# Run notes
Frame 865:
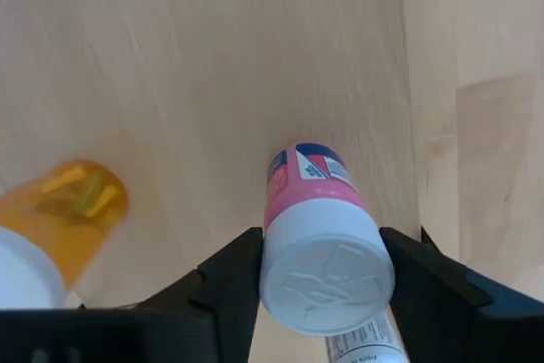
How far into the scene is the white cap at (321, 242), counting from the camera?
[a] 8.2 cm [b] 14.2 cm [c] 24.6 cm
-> [a]
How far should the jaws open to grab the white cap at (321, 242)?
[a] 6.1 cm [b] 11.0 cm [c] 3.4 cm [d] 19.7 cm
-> [c]
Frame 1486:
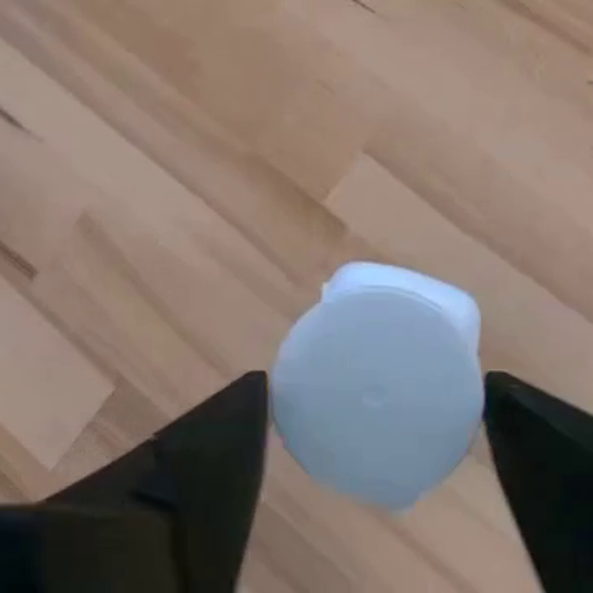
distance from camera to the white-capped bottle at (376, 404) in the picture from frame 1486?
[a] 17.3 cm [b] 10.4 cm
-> [b]
